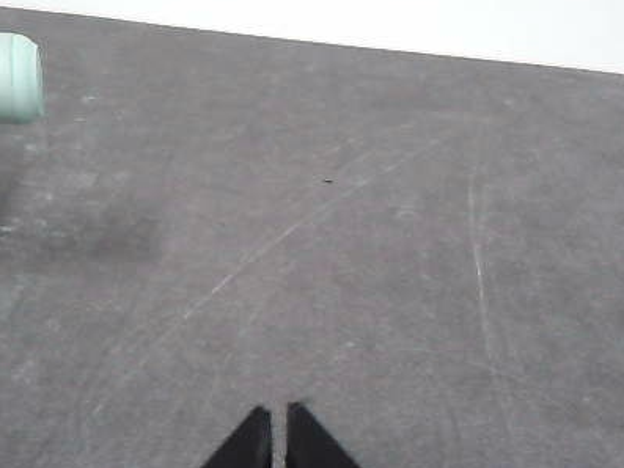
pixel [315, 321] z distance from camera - 34 centimetres
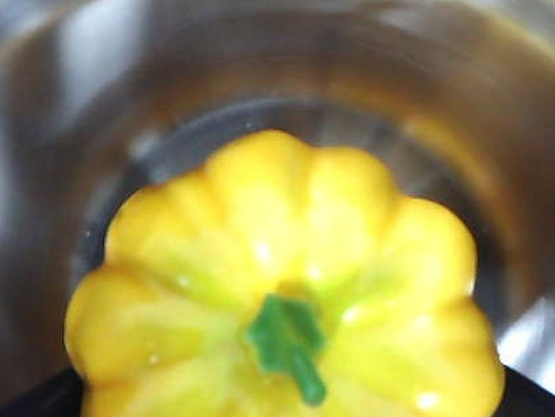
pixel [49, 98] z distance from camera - 12 centimetres
